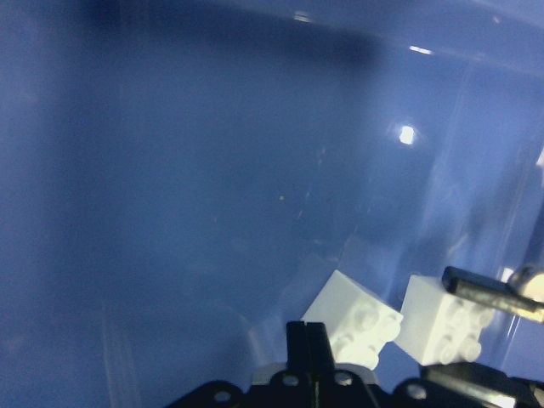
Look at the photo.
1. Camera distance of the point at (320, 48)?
around 13.4 cm
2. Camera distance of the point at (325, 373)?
around 11.8 cm
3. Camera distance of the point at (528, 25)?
around 14.5 cm
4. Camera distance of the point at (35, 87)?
around 10.1 cm
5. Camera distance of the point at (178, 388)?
around 15.3 cm
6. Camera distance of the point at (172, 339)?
around 14.5 cm
